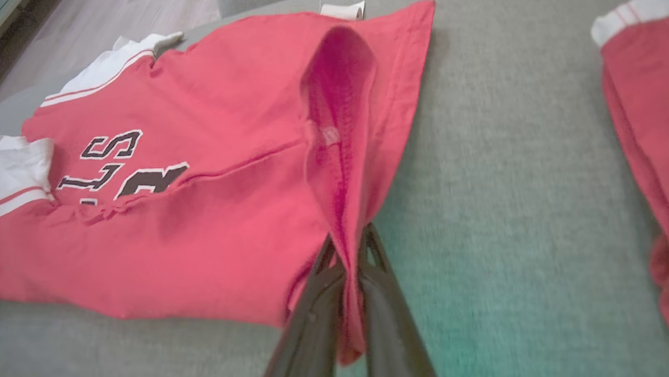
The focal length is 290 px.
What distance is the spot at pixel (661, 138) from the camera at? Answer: 106 millimeters.
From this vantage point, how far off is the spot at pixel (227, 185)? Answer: 154 millimeters.
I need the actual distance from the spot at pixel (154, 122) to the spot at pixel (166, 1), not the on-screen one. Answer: 1440 millimeters.
